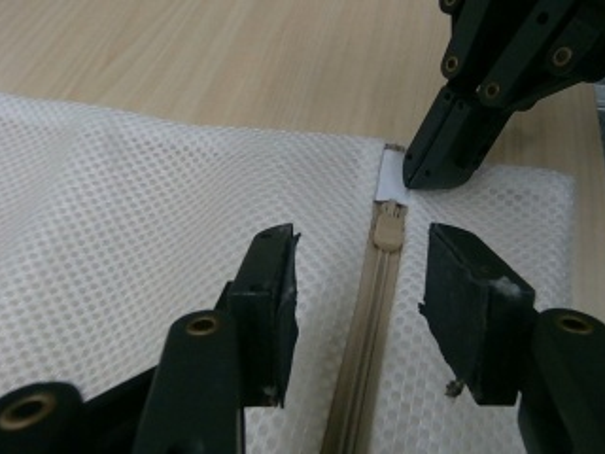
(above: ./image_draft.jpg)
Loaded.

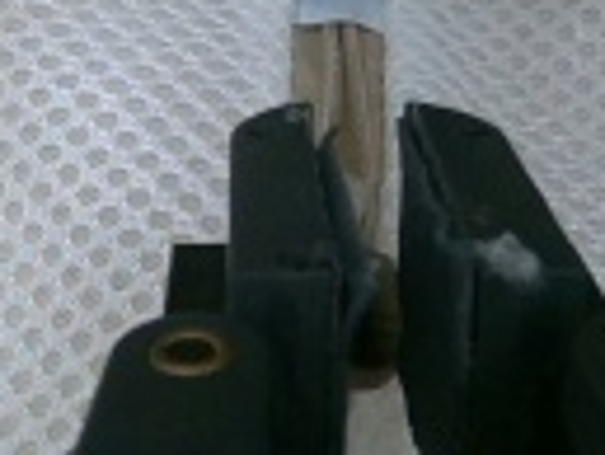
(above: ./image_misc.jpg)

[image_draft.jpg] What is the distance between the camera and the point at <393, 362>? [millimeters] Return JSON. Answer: {"value_mm": 134}
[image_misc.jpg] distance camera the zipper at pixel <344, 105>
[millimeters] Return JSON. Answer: {"value_mm": 145}
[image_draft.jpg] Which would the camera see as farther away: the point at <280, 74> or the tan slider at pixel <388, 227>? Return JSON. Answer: {"value": "point at <280, 74>"}
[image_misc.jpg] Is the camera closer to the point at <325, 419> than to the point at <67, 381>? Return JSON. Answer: {"value": true}
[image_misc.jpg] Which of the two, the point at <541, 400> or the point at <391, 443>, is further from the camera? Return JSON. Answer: {"value": "point at <391, 443>"}
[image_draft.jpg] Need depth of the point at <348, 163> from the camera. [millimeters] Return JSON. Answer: {"value_mm": 176}
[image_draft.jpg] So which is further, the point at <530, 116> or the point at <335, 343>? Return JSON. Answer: {"value": "point at <530, 116>"}
